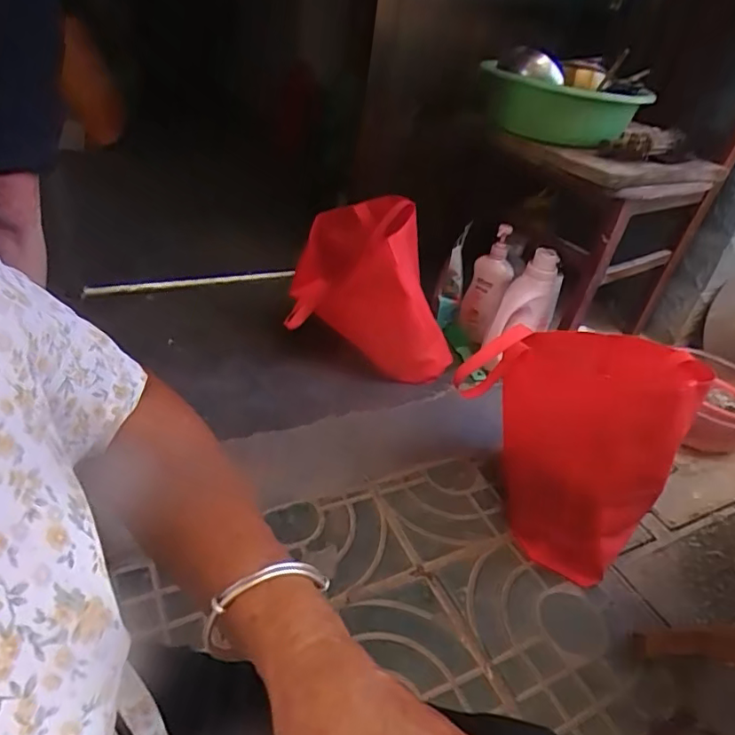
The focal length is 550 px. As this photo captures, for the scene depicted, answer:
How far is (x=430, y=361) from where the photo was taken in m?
1.140

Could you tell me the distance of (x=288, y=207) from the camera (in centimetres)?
159.5

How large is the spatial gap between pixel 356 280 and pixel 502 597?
0.599 m

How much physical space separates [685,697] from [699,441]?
0.573 metres

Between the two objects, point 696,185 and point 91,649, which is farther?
point 696,185

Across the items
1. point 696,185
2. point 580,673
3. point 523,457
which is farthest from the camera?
point 696,185

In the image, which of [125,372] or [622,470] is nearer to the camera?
[125,372]

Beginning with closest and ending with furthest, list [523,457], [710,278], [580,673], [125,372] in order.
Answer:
[125,372] → [580,673] → [523,457] → [710,278]

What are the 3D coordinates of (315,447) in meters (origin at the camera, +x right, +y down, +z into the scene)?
(-0.089, 0.138, 0.944)

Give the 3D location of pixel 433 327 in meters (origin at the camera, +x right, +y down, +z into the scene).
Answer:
(0.128, -0.076, 1.066)

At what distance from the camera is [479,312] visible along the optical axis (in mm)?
1255

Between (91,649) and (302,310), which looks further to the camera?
(302,310)

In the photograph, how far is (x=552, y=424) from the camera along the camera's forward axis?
84.7 centimetres

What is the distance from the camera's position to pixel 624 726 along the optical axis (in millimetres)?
687

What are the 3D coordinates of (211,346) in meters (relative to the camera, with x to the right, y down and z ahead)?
(-0.317, -0.042, 1.121)

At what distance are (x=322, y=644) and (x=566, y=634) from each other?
0.687 m

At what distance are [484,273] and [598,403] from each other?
52.0cm

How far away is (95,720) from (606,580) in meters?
0.841

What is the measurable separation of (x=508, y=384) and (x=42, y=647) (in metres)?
0.777

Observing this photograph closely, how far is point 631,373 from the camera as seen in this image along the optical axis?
0.779 metres

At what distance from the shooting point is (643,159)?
0.992m

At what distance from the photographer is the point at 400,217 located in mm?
943

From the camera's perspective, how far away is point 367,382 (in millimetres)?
1020
